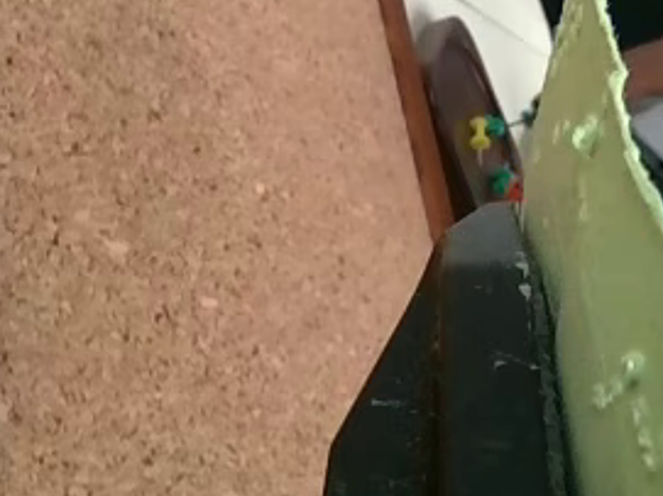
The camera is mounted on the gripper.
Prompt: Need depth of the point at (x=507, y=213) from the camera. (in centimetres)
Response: 8.6

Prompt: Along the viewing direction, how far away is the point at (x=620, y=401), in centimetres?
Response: 6.1

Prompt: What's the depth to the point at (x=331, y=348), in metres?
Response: 0.222

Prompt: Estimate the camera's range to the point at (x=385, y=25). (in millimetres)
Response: 315

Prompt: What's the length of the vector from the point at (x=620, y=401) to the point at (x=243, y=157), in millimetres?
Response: 154

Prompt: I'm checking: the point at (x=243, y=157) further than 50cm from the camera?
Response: no

